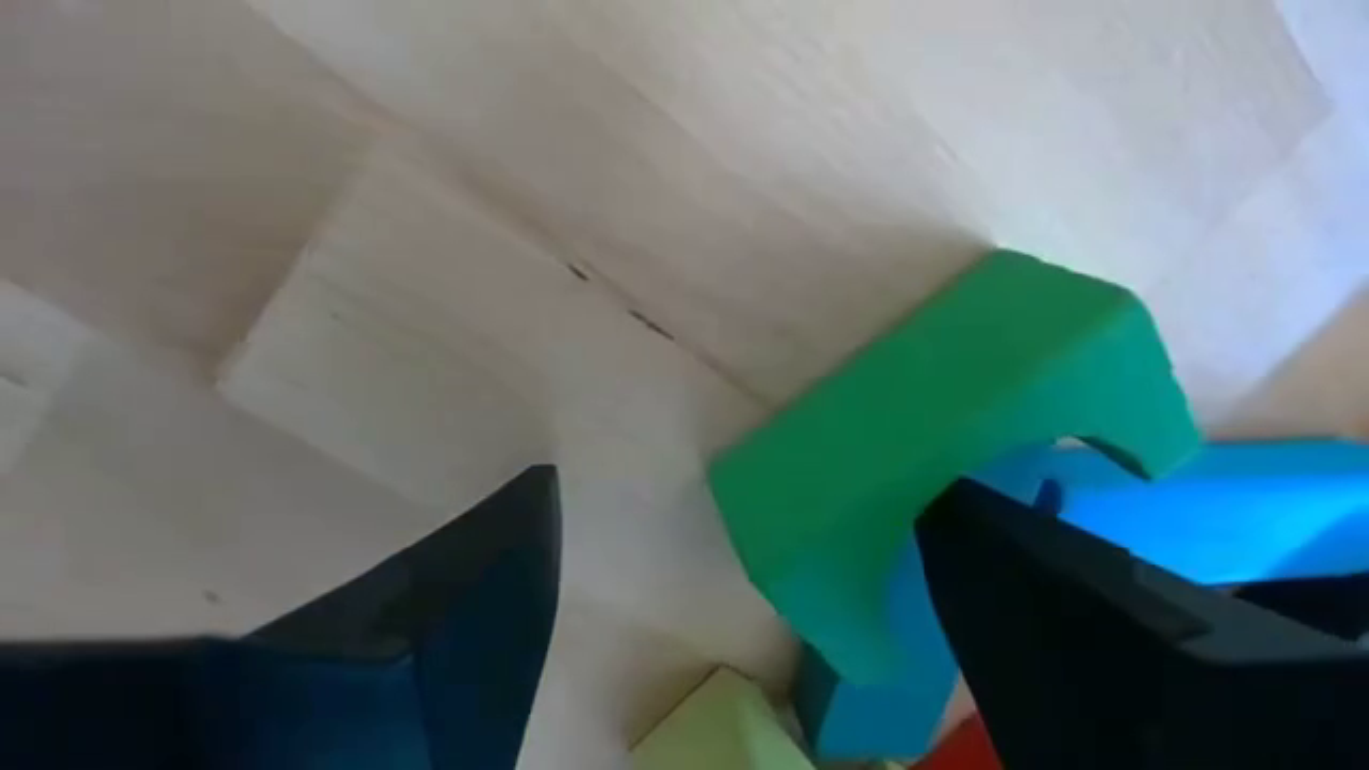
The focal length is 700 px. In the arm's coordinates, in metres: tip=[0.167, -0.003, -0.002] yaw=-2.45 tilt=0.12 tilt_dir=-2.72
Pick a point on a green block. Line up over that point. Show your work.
Green block: at (940, 463)
Going straight down, the gripper lands at: (757, 504)
Gap right in the image ≈ 0.021 m
Gap up in the image ≈ 0.014 m
Image right, in the arm's axes = (cos(yaw), sin(yaw)) = (cos(-2.45), sin(-2.45)) = (-0.770, -0.638)
Image up, in the arm's axes = (-sin(yaw), cos(yaw)) = (0.638, -0.770)
Move = gap right × image right + gap up × image up = 0.021 × (-0.770, -0.638) + 0.014 × (0.638, -0.770) = (-0.007, -0.024) m
New position = tip + move = (0.167, -0.003) + (-0.007, -0.024) = (0.160, -0.027) m
Distance to move = √((-0.007)² + (-0.024)²) = 0.025 m
Lined up before moving (within 0.02 m)? 0.025 ≥ 0.02, so no
